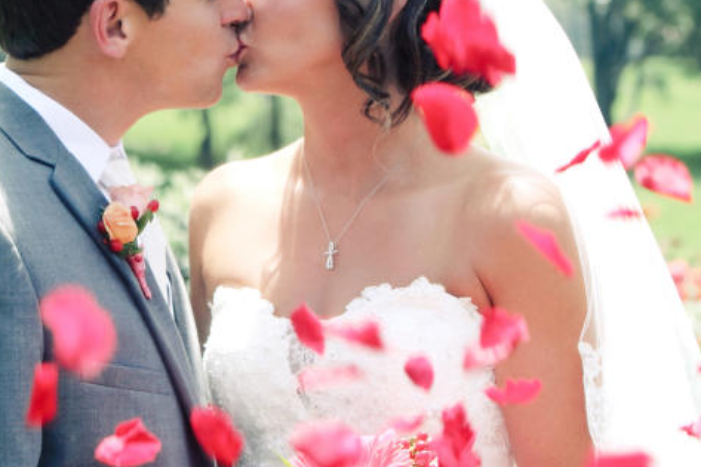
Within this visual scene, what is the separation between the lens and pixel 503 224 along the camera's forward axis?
2.62 meters

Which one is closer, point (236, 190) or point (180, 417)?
point (180, 417)

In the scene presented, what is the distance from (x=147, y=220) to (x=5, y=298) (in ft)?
1.20

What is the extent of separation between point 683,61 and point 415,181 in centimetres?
3383

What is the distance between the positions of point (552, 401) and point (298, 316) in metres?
0.55

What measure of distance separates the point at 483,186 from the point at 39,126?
3.29 ft

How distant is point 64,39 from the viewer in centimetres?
219

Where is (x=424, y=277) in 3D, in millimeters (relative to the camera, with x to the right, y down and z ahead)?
(161, 97, 2707)

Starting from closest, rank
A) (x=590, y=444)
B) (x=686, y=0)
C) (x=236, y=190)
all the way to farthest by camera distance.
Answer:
(x=590, y=444)
(x=236, y=190)
(x=686, y=0)

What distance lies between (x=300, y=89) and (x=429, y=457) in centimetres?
109

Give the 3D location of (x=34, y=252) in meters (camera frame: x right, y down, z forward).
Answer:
(-0.50, 0.03, 1.98)

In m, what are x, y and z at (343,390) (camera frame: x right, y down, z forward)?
(-0.02, 0.34, 2.70)

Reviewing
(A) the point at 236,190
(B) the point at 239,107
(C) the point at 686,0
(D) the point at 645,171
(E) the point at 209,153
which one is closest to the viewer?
(D) the point at 645,171

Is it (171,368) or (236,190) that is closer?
(171,368)

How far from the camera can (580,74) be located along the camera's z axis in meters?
3.01

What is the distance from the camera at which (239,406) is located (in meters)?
2.75

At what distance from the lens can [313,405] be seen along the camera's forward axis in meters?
2.72

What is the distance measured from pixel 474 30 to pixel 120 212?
0.67 meters

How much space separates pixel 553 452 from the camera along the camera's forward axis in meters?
2.58

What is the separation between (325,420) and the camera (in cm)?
271

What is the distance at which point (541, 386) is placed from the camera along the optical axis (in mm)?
2534

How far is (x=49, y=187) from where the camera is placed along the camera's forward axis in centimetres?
209

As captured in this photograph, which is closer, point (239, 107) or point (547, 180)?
point (547, 180)
